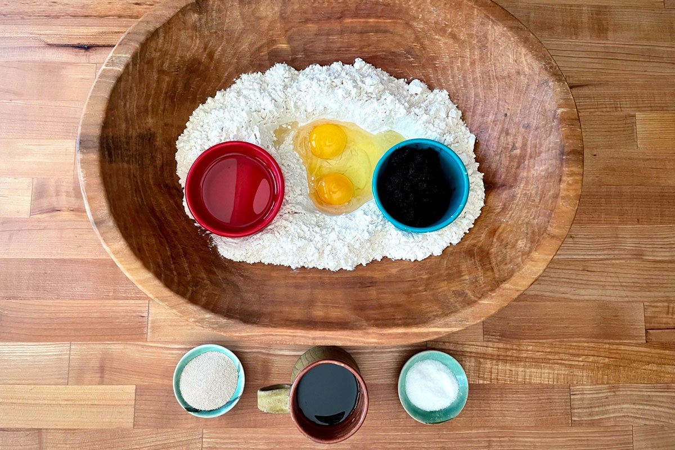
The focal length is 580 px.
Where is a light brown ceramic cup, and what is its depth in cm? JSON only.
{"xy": [290, 404], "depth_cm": 53.4}
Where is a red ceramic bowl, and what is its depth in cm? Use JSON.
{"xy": [234, 189], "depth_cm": 59.7}
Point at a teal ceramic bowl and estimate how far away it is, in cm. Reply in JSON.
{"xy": [448, 170], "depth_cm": 57.4}
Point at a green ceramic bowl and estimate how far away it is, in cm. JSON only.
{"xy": [190, 358], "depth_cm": 61.4}
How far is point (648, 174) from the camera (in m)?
0.660
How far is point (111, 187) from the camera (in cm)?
52.1
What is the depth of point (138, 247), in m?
0.515
